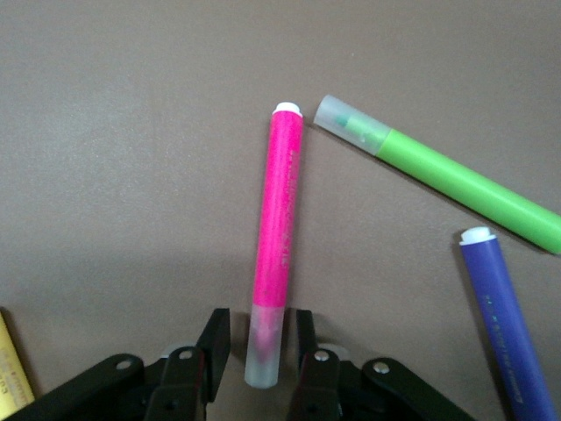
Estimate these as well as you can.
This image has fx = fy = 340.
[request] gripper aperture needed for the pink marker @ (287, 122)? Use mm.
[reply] Roughly 15 mm.
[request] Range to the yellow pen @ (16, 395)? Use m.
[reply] That's 0.162 m.
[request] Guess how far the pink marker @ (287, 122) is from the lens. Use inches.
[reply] It's 6.4 in away.
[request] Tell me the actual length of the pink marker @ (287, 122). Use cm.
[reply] About 13.5 cm.
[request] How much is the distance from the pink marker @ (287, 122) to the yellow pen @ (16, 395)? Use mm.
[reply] Around 184 mm, point to point.
